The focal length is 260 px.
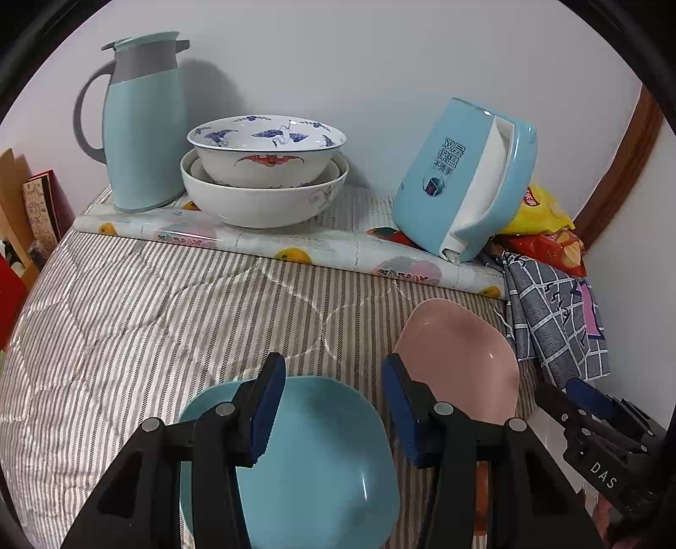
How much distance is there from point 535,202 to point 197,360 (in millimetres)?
512

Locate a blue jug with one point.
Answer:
[140,123]

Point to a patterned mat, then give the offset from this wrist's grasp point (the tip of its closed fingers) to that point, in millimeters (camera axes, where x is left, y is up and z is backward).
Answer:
[295,244], offset (38, 84, -126)

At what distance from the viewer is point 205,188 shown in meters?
0.20

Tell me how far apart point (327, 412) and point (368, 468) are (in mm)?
52

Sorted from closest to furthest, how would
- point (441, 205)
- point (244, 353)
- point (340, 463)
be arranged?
point (340, 463) < point (244, 353) < point (441, 205)

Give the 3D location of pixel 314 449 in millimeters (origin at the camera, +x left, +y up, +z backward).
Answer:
(14, -112, -163)

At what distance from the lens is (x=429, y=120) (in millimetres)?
309

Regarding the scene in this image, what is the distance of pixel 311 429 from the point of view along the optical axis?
0.551 ft

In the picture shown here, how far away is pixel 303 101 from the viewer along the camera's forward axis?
29.3cm

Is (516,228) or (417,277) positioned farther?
(516,228)

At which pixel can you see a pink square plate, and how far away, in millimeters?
(460, 362), 242 millimeters

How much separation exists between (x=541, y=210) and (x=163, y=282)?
533mm

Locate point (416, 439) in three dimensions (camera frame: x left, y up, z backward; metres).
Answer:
(-0.025, -0.044, -0.067)

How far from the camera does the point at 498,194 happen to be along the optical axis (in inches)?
7.42

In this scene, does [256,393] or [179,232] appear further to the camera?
[179,232]

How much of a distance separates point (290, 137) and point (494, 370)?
1.279 ft

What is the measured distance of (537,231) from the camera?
31.5cm

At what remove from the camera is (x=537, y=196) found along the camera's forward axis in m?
0.32

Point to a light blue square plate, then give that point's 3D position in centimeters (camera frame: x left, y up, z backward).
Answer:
(320, 456), at (0.9, -11.7, -16.0)

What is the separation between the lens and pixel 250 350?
0.682ft
